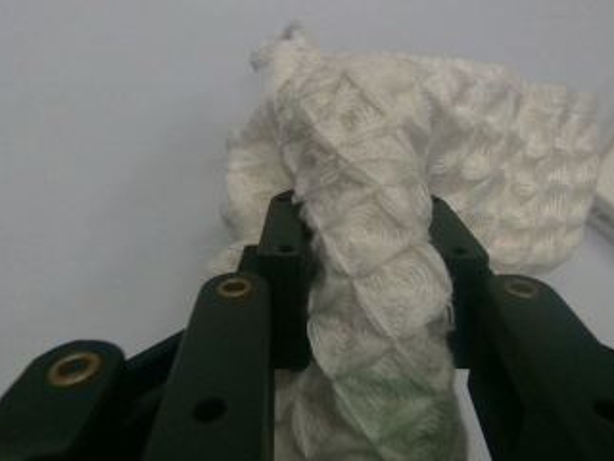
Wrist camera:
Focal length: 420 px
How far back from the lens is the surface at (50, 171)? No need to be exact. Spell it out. eighteen centimetres
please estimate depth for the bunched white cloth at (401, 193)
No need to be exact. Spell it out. eight centimetres
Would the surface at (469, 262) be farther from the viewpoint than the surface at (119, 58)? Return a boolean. false
